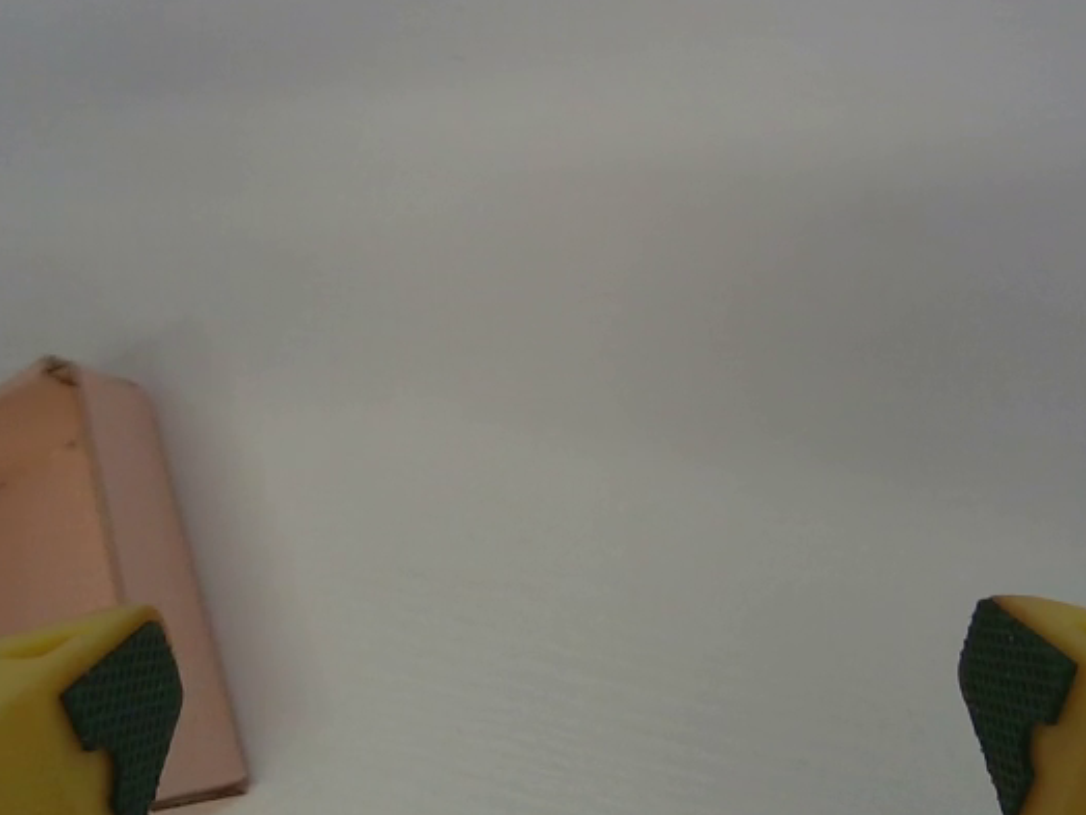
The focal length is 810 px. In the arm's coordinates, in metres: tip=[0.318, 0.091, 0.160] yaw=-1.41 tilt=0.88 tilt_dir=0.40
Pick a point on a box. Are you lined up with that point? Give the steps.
Box: pixel (38, 521)
Spot straight below the gripper: (717, 657)
Error right in the picture ≈ -0.245 m
Error up in the picture ≈ 0.048 m
Picture right, in the arm's axes = (cos(yaw), sin(yaw)) = (cos(-1.41), sin(-1.41)) = (0.160, -0.987)
Picture up, in the arm's axes = (-sin(yaw), cos(yaw)) = (0.987, 0.160)
Move = error right * picture right + error up * picture up = -0.245 * (0.160, -0.987) + 0.048 * (0.987, 0.160) = (0.008, 0.249) m
Target = tip + move = (0.318, 0.091) + (0.008, 0.249) = (0.326, 0.340) m
Length of the move = sqrt(0.008^2 + 0.249^2) = 0.249 m
Lined up (within 0.02 m)? 0.249 >= 0.02, so no
